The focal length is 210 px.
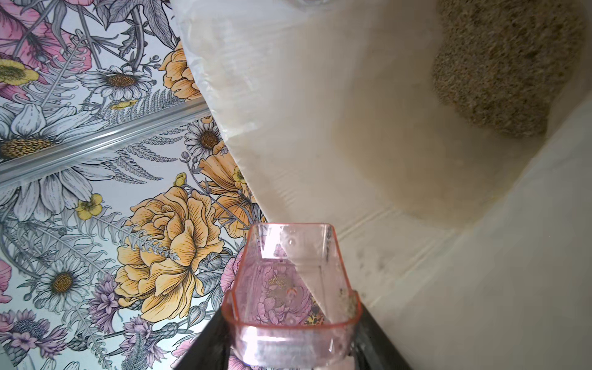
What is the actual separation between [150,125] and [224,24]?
55.0 cm

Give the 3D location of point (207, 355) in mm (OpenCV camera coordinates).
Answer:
(-26, 47, 64)

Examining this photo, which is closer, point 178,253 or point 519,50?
point 519,50

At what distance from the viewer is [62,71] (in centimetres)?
36.1

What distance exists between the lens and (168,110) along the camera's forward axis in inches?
23.33

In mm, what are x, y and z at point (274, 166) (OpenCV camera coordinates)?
(-17, -27, 222)

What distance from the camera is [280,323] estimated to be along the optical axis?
81 millimetres

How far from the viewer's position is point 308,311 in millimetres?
82

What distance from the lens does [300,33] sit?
0.193m

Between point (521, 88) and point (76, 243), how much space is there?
2.868ft

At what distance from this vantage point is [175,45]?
42.1 cm

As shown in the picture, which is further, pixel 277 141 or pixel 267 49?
pixel 277 141

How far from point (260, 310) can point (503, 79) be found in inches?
10.30

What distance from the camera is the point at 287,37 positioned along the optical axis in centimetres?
19.2

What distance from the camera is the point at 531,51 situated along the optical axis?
16.5cm

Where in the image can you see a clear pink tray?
(290, 288)

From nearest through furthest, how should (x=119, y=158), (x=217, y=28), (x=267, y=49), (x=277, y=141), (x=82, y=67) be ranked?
(x=217, y=28), (x=267, y=49), (x=277, y=141), (x=82, y=67), (x=119, y=158)

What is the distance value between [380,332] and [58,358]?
0.842 m
